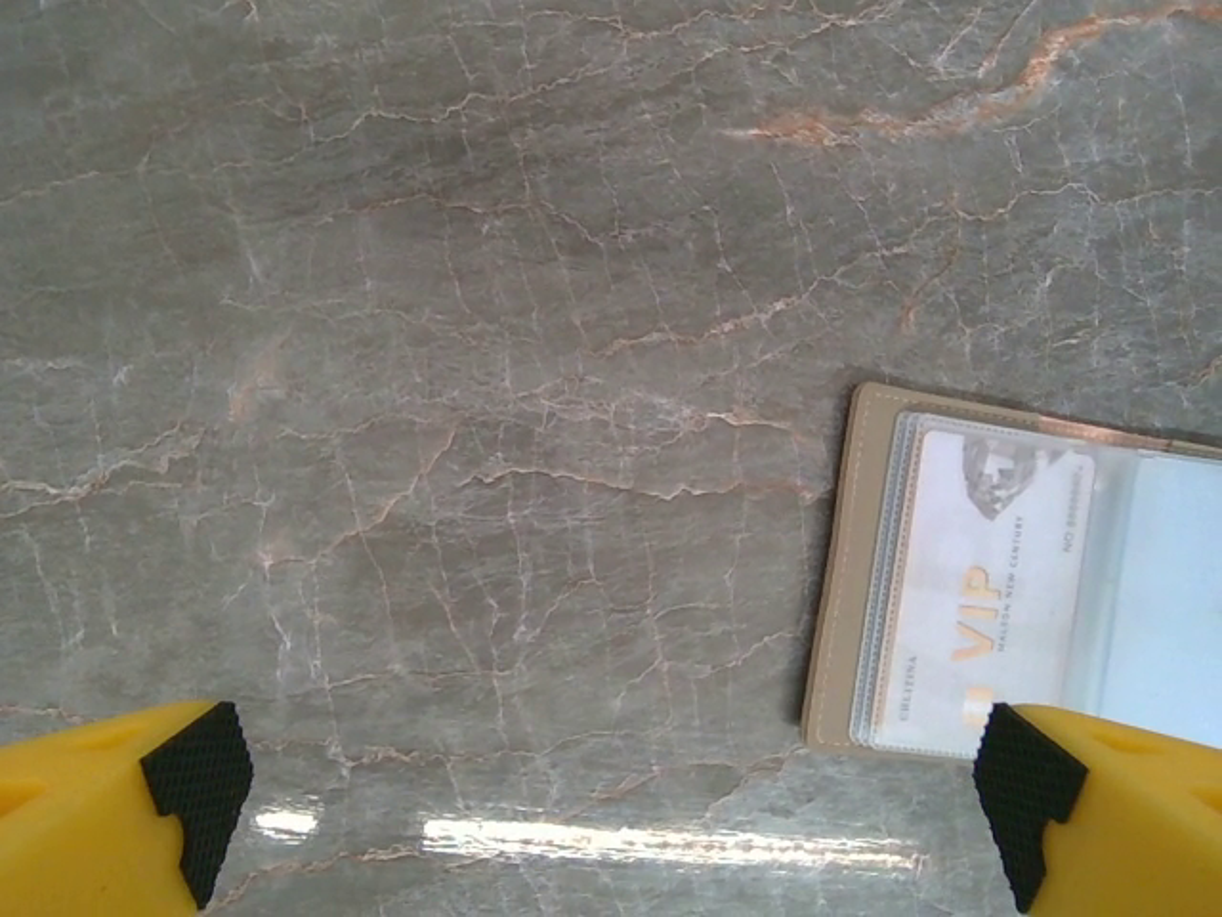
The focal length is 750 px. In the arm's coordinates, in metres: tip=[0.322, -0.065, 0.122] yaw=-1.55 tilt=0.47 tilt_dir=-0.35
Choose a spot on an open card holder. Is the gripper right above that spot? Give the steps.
Open card holder: at (841, 574)
Spot straight below the gripper: (542, 583)
Offset right in the image ≈ 0.085 m
Offset up in the image ≈ -0.001 m
Image right, in the arm's axes = (cos(yaw), sin(yaw)) = (cos(-1.55), sin(-1.55)) = (0.021, -1.000)
Image up, in the arm's axes = (-sin(yaw), cos(yaw)) = (1.000, 0.021)
Move = offset right × image right + offset up × image up = 0.085 × (0.021, -1.000) + (-0.001) × (1.000, 0.021) = (0.001, -0.085) m
Target = tip + move = (0.322, -0.065) + (0.001, -0.085) = (0.323, -0.150) m
Distance to move = √(0.001² + (-0.085)²) = 0.085 m
Lined up (within 0.02 m)? 0.085 ≥ 0.02, so no
